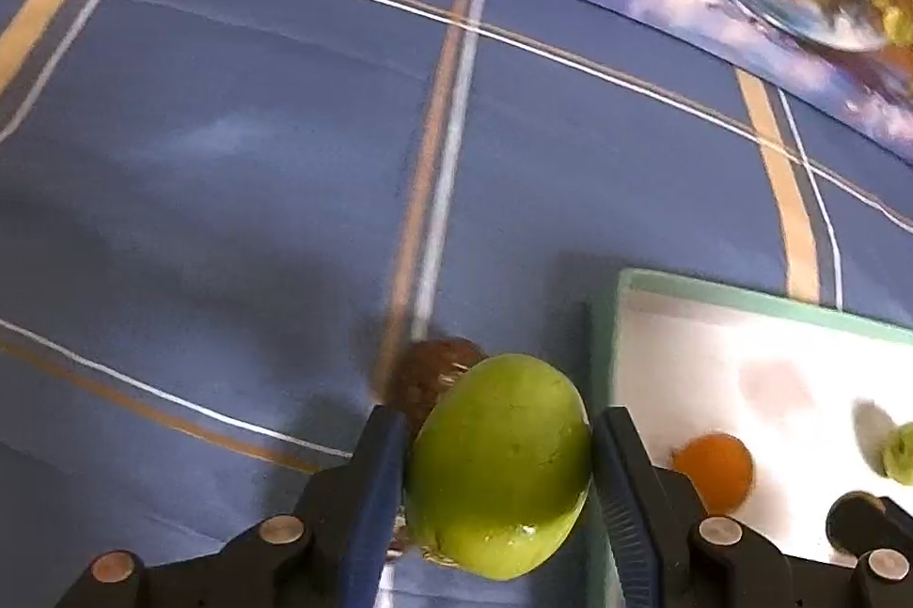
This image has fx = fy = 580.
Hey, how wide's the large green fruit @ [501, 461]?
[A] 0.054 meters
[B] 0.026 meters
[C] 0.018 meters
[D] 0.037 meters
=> D
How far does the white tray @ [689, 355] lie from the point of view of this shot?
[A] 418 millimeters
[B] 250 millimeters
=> B
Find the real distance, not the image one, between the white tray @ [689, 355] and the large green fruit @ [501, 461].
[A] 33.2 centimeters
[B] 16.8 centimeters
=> B
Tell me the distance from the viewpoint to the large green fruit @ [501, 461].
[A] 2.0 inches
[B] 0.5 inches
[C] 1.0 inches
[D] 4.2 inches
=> D
